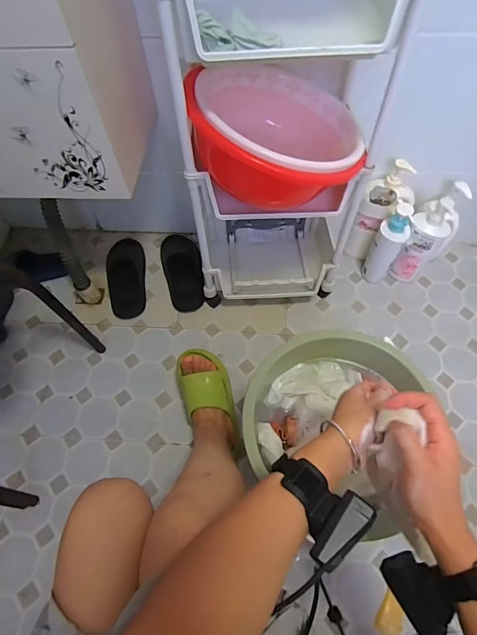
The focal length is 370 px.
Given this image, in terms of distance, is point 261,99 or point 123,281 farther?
point 123,281

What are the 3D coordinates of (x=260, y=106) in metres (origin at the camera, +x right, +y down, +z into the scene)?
(0.044, -0.412, 0.719)

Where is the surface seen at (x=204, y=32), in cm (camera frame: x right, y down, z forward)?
(-4.5, -37.4, 48.5)

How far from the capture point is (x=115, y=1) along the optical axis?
592mm

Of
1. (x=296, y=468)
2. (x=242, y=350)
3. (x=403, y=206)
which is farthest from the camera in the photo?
(x=242, y=350)

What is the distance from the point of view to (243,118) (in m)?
0.72

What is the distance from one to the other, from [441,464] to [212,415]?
500 millimetres

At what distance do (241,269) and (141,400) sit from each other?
1.453 ft

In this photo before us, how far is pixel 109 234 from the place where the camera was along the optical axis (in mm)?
1142

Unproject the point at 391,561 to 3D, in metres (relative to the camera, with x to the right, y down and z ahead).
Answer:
(0.148, 0.237, 0.353)

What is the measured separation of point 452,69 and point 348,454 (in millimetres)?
933

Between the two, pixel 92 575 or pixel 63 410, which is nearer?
pixel 92 575

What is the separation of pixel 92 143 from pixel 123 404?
57.1 centimetres

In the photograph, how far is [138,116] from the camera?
70.5 centimetres

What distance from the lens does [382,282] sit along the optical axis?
1.03m

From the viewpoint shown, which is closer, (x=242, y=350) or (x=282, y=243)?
(x=242, y=350)

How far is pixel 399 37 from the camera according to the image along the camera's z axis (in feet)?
1.59

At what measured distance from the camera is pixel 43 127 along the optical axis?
22.53 inches

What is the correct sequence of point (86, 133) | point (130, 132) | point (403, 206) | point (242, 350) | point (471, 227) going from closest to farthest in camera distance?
point (86, 133) → point (130, 132) → point (403, 206) → point (242, 350) → point (471, 227)

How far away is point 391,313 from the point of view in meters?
1.00

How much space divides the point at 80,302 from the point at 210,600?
894 millimetres

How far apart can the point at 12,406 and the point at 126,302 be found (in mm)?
371

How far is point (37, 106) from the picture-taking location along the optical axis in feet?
1.77
